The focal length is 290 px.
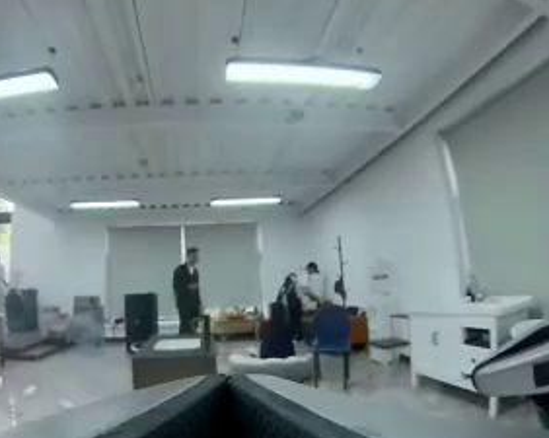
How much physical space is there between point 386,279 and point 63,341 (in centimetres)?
551.4

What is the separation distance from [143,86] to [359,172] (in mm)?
3286

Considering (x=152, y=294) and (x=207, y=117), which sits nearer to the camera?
(x=207, y=117)

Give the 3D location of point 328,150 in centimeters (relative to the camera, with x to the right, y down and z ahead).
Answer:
(77.4, -97.1, 421.9)

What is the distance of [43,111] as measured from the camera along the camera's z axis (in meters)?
2.29

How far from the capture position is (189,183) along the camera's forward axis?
4.52m

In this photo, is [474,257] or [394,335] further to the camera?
[394,335]

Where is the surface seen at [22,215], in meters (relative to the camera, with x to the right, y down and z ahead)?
(-4.669, -0.121, 4.285)

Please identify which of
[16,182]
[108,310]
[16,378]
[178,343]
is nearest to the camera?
[178,343]

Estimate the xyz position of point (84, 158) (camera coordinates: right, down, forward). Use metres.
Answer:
(-2.512, -0.849, 3.402)

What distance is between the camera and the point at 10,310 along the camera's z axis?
3.90 metres

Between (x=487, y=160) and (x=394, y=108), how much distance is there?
1.16 m

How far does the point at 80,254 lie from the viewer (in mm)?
4525

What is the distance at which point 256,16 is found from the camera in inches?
73.14

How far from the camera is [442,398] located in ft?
7.36

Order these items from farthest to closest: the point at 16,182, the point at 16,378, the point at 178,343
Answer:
1. the point at 16,182
2. the point at 16,378
3. the point at 178,343

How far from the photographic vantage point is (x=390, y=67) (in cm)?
254.4

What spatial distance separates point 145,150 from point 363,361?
13.135ft

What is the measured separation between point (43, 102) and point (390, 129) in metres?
3.60

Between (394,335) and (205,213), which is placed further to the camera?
(205,213)

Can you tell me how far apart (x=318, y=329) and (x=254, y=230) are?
2356mm

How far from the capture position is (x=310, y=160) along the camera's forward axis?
449.3cm

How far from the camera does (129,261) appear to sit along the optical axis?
4.66 m
